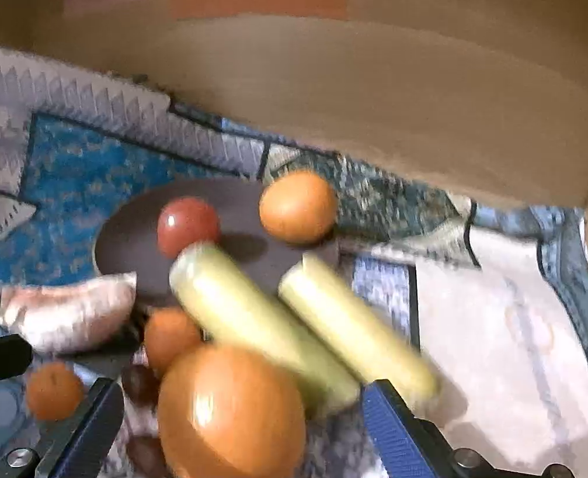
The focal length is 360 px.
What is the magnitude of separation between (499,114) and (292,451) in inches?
14.78

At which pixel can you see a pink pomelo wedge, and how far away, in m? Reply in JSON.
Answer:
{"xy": [71, 311], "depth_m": 0.173}

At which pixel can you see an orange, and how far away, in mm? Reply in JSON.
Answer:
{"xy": [297, 206], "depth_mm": 271}

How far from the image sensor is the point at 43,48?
0.400m

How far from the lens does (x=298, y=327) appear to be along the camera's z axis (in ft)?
0.570

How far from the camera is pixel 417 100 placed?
350mm

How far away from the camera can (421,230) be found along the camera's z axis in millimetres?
374

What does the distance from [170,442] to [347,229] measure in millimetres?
273

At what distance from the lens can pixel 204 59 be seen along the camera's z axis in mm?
383

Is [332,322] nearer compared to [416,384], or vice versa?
[416,384]

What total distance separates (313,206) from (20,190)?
1.099 ft

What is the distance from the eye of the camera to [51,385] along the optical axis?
135 millimetres

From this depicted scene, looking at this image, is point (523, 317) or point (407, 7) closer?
point (523, 317)

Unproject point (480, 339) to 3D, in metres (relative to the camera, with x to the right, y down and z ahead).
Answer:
(0.138, 0.066, 0.231)

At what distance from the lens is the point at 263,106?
0.399 metres

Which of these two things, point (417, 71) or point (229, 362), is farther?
point (417, 71)

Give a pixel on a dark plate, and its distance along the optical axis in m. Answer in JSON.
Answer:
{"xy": [123, 244], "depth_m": 0.271}

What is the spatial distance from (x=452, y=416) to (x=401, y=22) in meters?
0.348

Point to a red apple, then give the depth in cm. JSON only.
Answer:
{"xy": [188, 227], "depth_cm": 24.7}

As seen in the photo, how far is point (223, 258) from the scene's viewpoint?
187 millimetres

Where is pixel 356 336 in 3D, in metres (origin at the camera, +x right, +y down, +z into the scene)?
(0.032, 0.048, 0.176)
